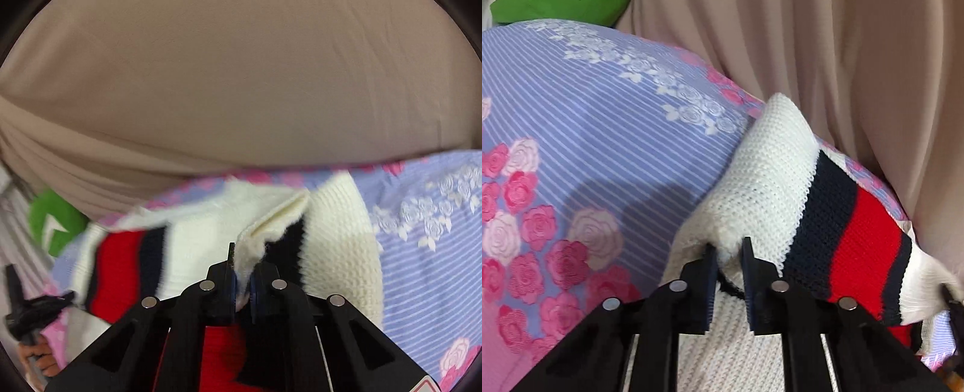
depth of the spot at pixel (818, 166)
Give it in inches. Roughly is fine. 7 inches.
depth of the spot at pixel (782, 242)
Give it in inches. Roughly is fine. 5 inches.
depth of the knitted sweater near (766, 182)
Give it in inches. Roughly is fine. 5 inches.
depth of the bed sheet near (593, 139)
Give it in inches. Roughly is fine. 6 inches.
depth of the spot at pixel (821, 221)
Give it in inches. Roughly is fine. 6 inches.
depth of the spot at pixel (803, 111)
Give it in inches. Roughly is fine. 12 inches.
